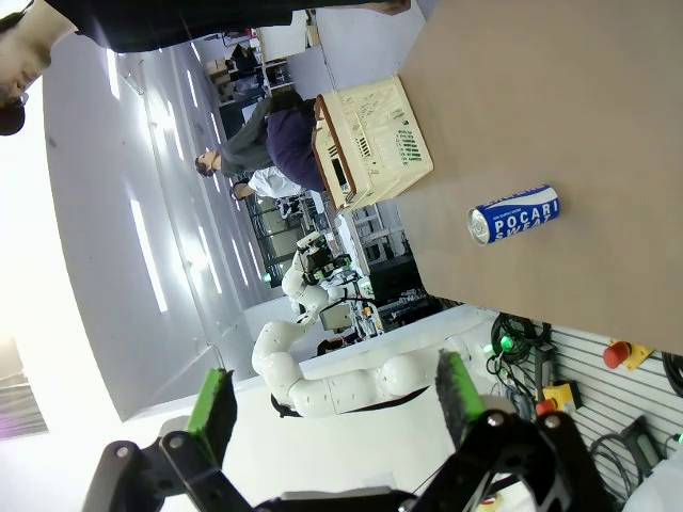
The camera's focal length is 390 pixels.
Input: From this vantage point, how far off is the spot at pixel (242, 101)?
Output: 6.22 m
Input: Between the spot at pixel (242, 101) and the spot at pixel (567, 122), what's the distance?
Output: 6.72 m
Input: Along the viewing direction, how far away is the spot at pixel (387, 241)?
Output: 4.74 m
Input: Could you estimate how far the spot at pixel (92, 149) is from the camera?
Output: 2.44 m
